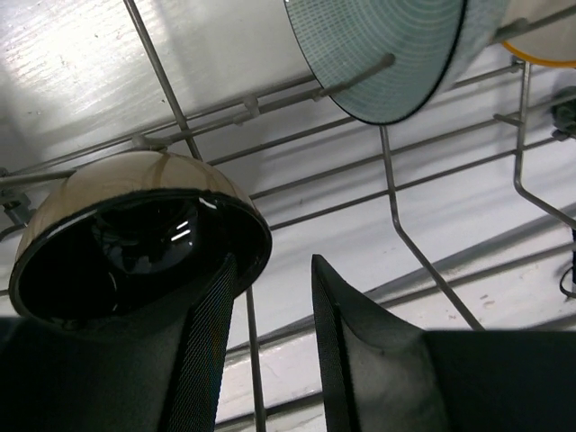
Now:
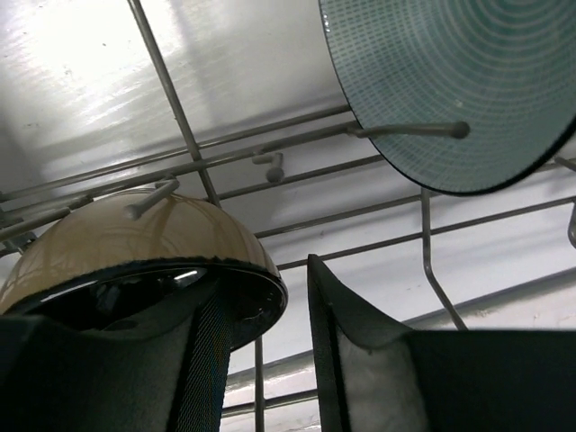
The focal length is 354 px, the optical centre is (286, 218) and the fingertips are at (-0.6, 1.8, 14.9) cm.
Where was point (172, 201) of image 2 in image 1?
[166, 155]
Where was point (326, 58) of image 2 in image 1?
[291, 36]
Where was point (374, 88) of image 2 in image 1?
[332, 56]
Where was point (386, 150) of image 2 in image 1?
[344, 104]
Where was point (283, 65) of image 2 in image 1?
[255, 47]
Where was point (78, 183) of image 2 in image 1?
[79, 158]
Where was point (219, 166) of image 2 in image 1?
[204, 134]
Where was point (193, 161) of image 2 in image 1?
[181, 131]
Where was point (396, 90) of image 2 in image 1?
[350, 56]
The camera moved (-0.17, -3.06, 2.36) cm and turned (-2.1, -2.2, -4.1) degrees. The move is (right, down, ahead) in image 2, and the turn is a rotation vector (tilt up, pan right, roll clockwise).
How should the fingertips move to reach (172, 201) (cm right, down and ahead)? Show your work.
Match in image 1: (166, 155)
Lens distortion: small
Corrected for the turn = (166, 155) rotated by (2.1, 2.2, 4.1) degrees = (185, 134)
Shift in y = 134 − 201 = -67 px
Pixels from centre = 134 − 218 = -84 px
Depth = (focal length × move down − pixels from centre × move ahead) ÷ shift = (354 × (-3.06) − (-84) × 2.36) ÷ (-67) = (-1083.24 − (-198.24)) ÷ (-67) = -885 ÷ (-67) = 13.2 cm
Right of the camera = (x − centre x) × depth ÷ focal length = (172 − 286) × 13.2 ÷ 354 = -4.3 cm
Down from the camera = (y − centre y) × depth ÷ focal length = (201 − 218) × 13.2 ÷ 354 = -0.6 cm
From the fingertips = (right, down, depth) − fingertips = (-4.3, -0.6, 13.2) − (-0.6, 1.8, 14.9) = (-3.7, -2.4, -1.7) cm
Between the fingers? no
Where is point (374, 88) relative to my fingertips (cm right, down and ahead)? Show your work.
Match in image 1: (332, 56)
Lens distortion: small
Corrected for the turn = (332, 56) rotated by (2.1, 2.2, 4.1) degrees = (359, 43)
Shift in y = 43 − 88 = -45 px
Pixels from centre = 43 − 218 = -175 px
Depth = (focal length × move down − pixels from centre × move ahead) ÷ shift = (354 × (-3.06) − (-175) × 2.36) ÷ (-45) = (-1083.24 − (-413)) ÷ (-45) = -670.24 ÷ (-45) = 14.9 cm
Right of the camera = (x − centre x) × depth ÷ focal length = (374 − 286) × 14.9 ÷ 354 = 3.7 cm
Down from the camera = (y − centre y) × depth ÷ focal length = (88 − 218) × 14.9 ÷ 354 = -5.5 cm
From the fingertips = (right, down, depth) − fingertips = (3.7, -5.5, 14.9) − (-0.6, 1.8, 14.9) = (4.3, -7.3, 0.0) cm
Between the fingers? no
